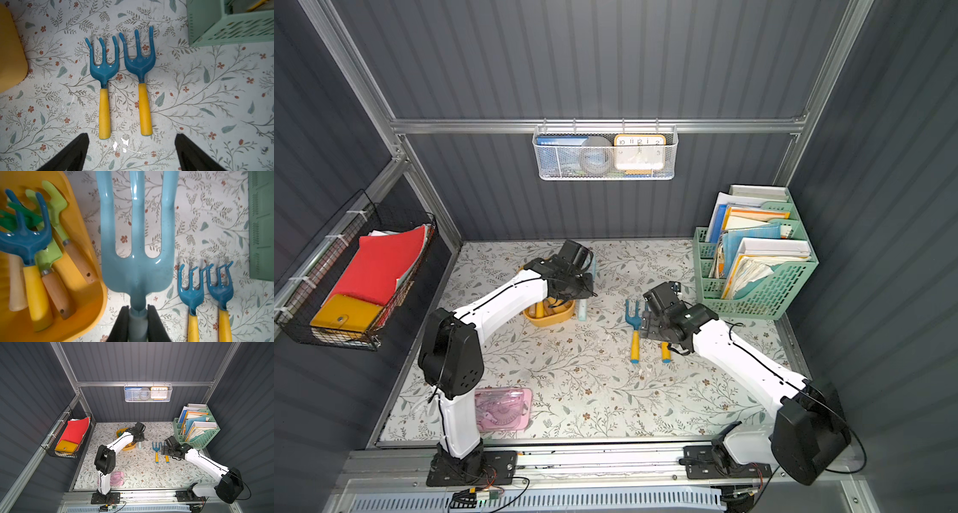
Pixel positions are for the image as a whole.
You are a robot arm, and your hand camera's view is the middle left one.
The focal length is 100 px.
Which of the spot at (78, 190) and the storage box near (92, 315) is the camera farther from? spot at (78, 190)
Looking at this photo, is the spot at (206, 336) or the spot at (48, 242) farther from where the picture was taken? spot at (206, 336)
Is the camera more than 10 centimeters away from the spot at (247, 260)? Yep
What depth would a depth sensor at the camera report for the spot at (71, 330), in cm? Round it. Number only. 14
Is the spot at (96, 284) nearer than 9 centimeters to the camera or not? Nope
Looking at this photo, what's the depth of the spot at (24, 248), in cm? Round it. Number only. 16
